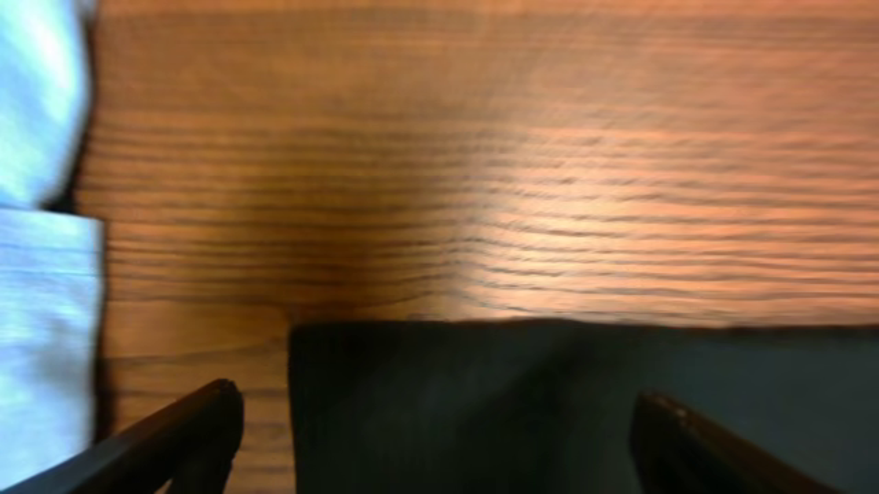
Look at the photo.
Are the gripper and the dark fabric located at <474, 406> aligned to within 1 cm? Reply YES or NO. NO
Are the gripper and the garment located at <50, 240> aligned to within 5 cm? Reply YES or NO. NO
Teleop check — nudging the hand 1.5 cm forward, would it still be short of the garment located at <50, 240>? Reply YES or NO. YES
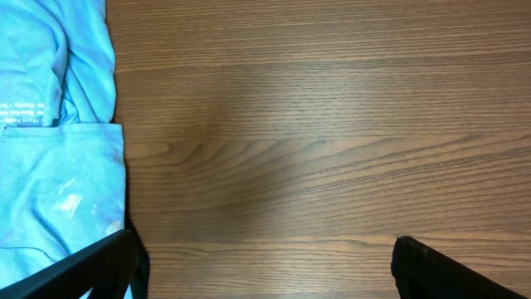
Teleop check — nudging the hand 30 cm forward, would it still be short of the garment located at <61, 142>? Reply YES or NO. NO
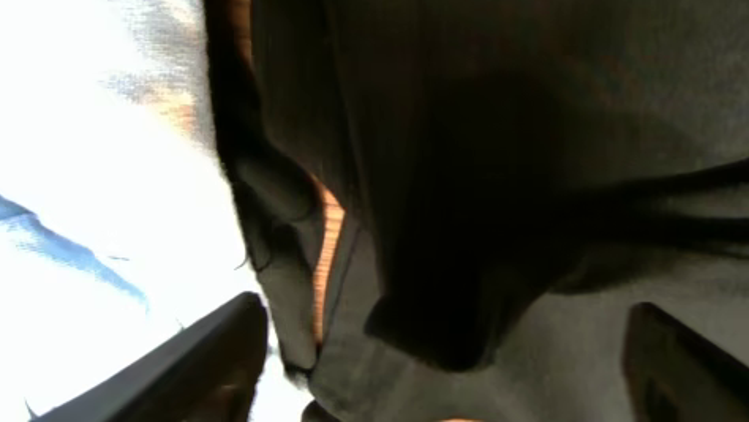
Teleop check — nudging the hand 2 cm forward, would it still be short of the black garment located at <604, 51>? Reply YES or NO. YES
